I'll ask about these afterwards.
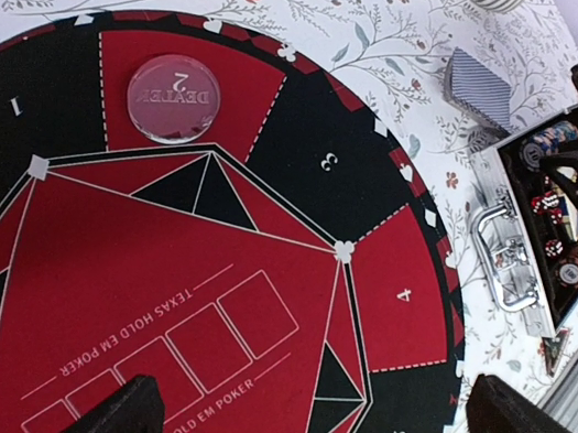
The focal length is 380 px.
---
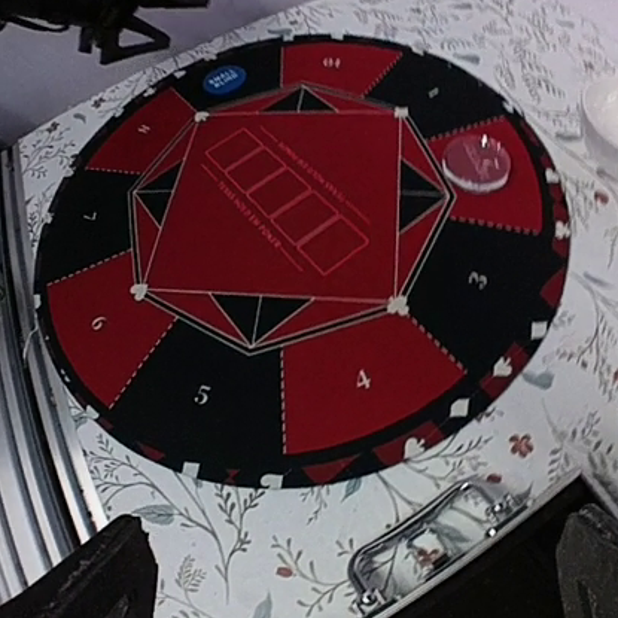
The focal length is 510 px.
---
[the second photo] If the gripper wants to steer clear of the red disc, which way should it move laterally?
left
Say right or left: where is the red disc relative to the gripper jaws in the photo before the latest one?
left
